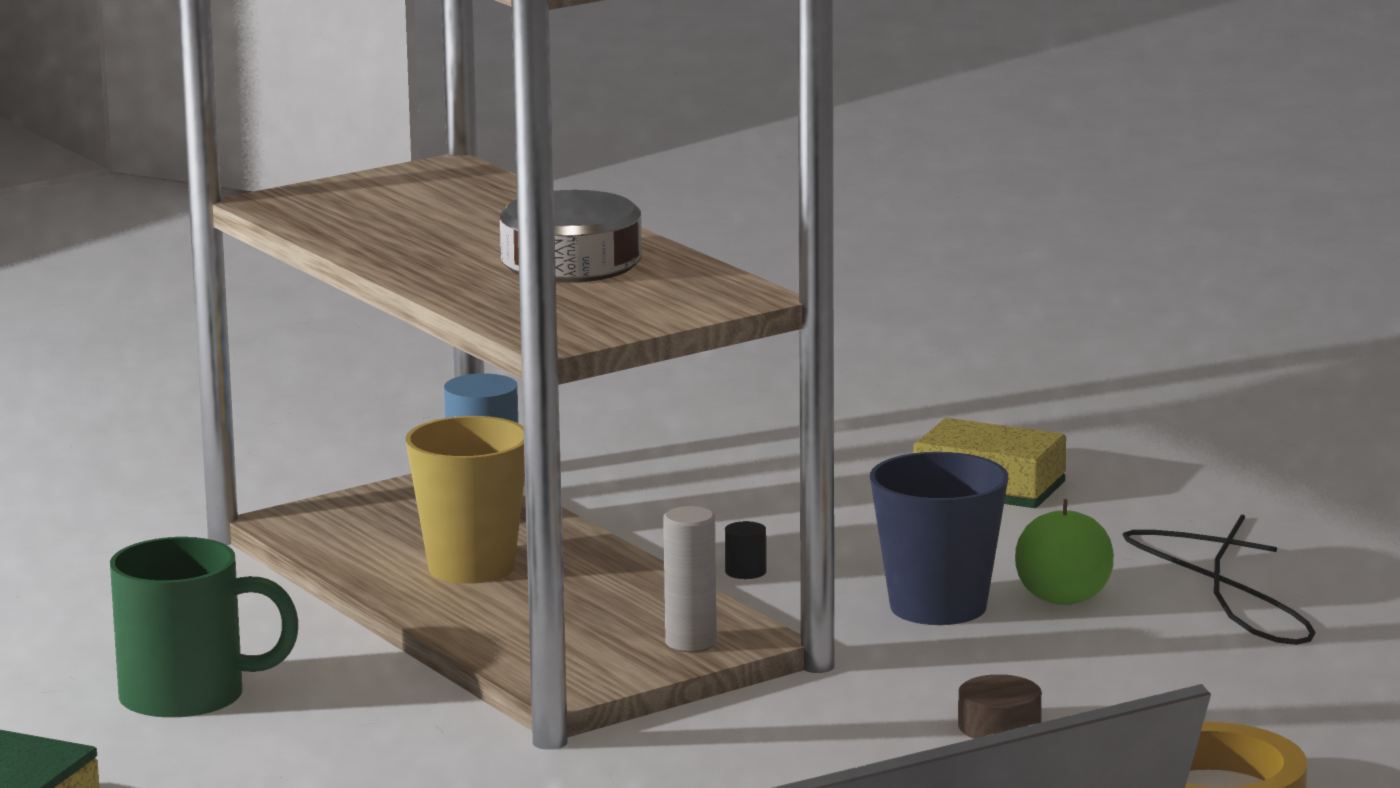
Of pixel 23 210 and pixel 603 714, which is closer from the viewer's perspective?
pixel 603 714

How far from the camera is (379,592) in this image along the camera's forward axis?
2.562 metres

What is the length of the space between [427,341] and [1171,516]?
643 mm

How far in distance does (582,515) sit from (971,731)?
17.25 inches

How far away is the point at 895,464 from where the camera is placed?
8.424ft

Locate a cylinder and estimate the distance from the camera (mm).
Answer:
(745,550), 2608 mm

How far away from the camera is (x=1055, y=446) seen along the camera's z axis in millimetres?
2745

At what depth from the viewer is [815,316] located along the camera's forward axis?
7.861ft

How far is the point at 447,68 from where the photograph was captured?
8.830 ft

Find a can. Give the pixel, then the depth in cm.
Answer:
(583, 235), 243.1 cm

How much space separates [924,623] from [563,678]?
0.283 metres

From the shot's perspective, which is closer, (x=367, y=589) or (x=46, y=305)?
(x=367, y=589)

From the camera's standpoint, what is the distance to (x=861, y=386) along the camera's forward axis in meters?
2.966

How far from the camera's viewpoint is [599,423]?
9.508 ft

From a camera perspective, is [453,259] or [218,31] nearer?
[453,259]

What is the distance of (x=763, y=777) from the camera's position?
2.329 m

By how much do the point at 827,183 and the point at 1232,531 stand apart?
1.503 feet

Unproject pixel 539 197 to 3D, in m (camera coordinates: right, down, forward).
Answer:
(-0.088, -0.108, 2.261)

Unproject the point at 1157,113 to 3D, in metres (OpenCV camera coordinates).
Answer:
(0.407, -0.250, 3.655)
